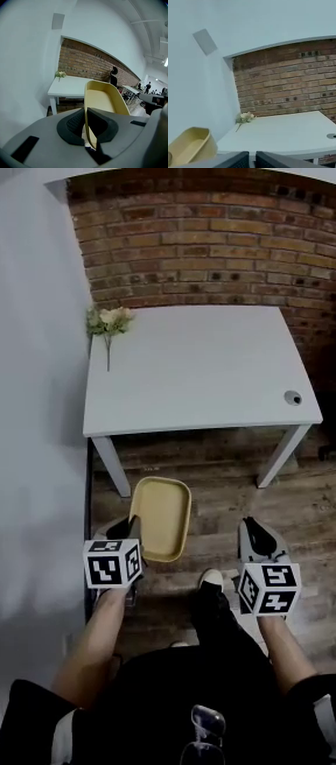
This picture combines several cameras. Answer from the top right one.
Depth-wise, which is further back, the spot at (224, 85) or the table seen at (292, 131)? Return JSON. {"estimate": "spot at (224, 85)"}
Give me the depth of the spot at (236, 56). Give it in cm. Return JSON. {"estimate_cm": 114.1}
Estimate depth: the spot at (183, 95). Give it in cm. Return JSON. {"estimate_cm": 67.2}
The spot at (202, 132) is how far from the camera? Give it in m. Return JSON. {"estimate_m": 0.227}
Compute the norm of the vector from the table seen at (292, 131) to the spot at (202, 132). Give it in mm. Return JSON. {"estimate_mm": 581}
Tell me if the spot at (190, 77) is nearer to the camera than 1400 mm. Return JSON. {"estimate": true}
